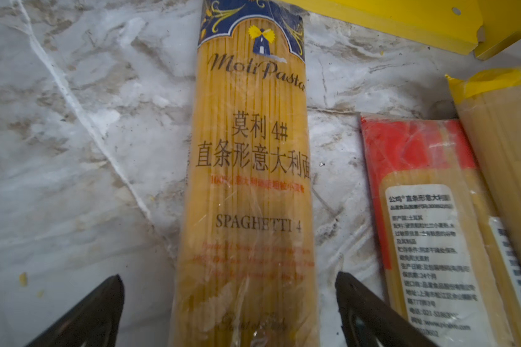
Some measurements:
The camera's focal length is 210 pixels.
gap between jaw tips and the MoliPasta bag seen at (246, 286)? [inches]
0.4 in
